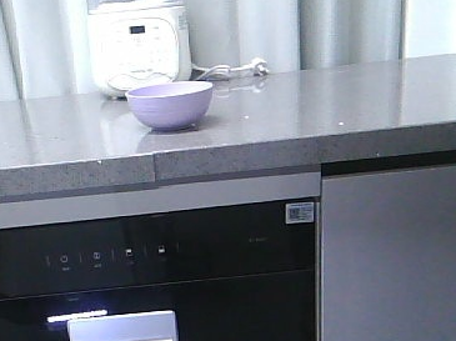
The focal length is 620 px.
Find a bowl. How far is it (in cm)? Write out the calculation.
Position in the image: (170, 104)
Opposite edges: (129, 106), (209, 106)
Size in pixels = 209 - 129 = 80 px
Actual size: about 11.9 cm
Depth = focal length * actual size / size in pixels = 620 * 11.9 / 80 = 92.2 cm
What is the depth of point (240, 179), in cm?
85.4
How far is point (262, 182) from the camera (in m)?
0.857
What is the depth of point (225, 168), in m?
0.839
